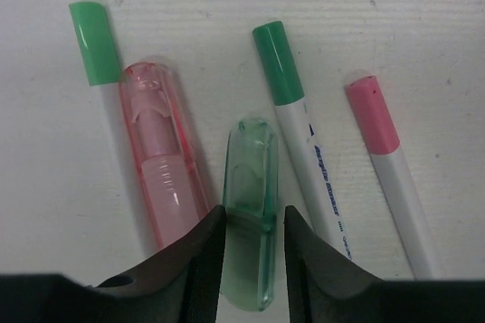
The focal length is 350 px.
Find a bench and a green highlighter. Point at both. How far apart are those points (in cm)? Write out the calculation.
Bench: pixel (446, 24), depth ≈ 13.5 cm
Green highlighter: pixel (249, 173), depth ≈ 14.4 cm
Difference across the image ≈ 9.6 cm
Depth difference = 14.4 - 13.5 = 0.9 cm
Total distance = √(difference across the image² + depth difference²) = √(9.6² + 0.9²) = 9.6 cm
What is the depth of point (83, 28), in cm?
13.3
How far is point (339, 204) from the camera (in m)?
0.158
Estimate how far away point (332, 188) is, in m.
0.151
